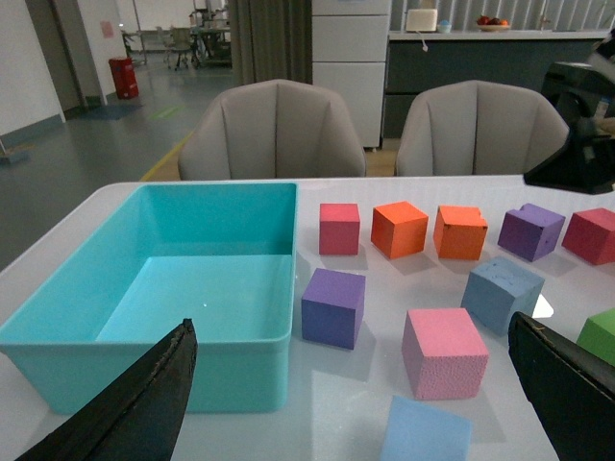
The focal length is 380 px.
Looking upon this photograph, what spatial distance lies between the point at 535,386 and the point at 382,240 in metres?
0.492

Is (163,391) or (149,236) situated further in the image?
(149,236)

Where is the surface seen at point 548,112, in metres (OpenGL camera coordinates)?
(0.622, 0.318, -0.980)

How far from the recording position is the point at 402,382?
0.383 m

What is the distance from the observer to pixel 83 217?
0.711 m

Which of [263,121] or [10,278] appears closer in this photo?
[10,278]

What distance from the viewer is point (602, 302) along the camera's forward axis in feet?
1.586

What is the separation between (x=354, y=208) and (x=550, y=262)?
299 mm

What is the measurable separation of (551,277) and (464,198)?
27.2cm

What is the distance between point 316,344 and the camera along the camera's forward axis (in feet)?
1.406

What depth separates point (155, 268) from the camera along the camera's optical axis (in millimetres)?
557

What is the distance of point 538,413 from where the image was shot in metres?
0.089

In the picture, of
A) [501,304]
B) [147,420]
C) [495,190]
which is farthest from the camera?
[495,190]

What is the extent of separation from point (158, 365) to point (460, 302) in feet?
1.548

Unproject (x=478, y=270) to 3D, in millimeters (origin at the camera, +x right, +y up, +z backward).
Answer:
(196, -39, -439)

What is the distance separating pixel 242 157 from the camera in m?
1.048

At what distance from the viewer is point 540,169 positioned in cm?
42.0

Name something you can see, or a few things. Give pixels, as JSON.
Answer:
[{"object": "small pinkish notice", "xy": [106, 30]}, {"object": "red bin", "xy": [123, 76]}]
